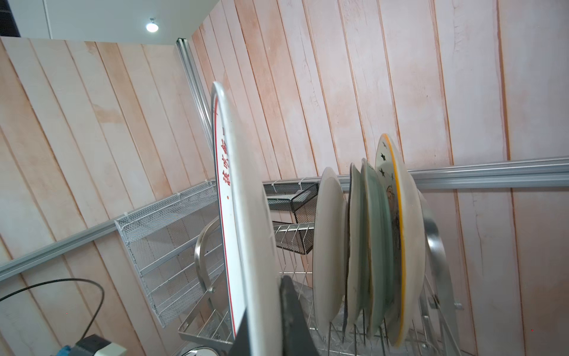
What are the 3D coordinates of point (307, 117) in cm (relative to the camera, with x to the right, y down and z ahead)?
(9.5, -14.9, 54.2)

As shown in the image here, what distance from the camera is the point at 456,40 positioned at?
0.319m

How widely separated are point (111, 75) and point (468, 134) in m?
0.927

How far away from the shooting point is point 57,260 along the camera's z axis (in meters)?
0.518

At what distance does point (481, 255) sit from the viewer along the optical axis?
373 mm

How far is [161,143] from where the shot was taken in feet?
2.345

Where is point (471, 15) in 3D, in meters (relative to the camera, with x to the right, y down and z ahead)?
(0.303, -0.226, 0.302)

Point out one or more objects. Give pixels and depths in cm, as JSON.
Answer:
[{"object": "racked plates", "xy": [329, 246], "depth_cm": 20.0}]

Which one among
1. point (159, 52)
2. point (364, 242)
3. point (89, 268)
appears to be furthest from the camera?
point (159, 52)

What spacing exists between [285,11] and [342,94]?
24.7 centimetres

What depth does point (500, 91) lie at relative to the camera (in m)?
0.305

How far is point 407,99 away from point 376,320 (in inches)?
14.61

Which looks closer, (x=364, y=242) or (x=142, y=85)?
(x=364, y=242)

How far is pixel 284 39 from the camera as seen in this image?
0.521 metres

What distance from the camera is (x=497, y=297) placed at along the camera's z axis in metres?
0.372

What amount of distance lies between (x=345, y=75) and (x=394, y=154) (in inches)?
12.86

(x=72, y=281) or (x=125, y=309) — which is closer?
(x=72, y=281)

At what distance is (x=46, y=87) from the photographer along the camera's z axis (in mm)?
529
